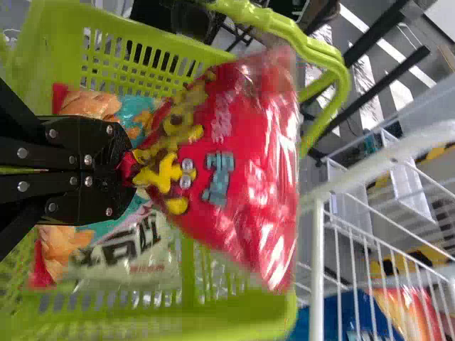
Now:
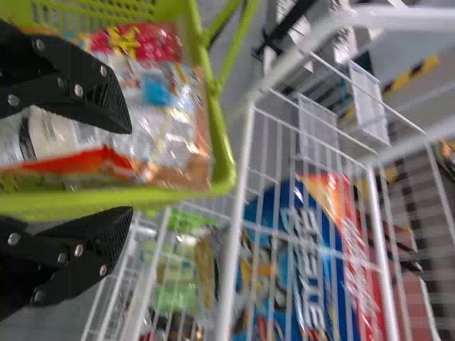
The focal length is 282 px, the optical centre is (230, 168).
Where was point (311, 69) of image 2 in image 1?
[338, 133]
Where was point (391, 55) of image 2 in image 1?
[424, 125]
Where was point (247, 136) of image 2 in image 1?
[318, 249]
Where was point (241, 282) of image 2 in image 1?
out of view
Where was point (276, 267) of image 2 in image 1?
out of view
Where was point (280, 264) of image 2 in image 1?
out of view
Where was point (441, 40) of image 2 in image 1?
out of view
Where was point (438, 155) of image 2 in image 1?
out of view
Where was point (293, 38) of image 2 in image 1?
[321, 104]
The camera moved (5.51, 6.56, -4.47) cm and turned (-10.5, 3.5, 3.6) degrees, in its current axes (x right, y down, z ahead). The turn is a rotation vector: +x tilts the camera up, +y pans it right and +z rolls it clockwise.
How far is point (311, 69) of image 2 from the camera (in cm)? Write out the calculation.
Match in image 1: (338, 133)
Lens distortion: small
With the camera's turn undone = (338, 133) rotated by (10.5, -3.5, -3.6) degrees = (319, 74)
Shift in x = 319 - 311 = 8 px, too small to triangulate
Depth ≈ 233.3 cm
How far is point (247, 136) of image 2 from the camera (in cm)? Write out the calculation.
Match in image 1: (318, 249)
Lens distortion: small
With the camera's turn undone = (318, 249) rotated by (10.5, -3.5, -3.6) degrees = (300, 190)
Shift in y = 190 - 136 = 54 px
Pixels from centre = 190 - 168 = 22 px
Depth = (focal length · move down - pixels from centre · move ahead) / shift = (282 · 6.56 - 22 · (-4.47)) / 54 = (1849.92 - (-98.34)) / 54 = 1948.26 / 54 = 36.1 cm
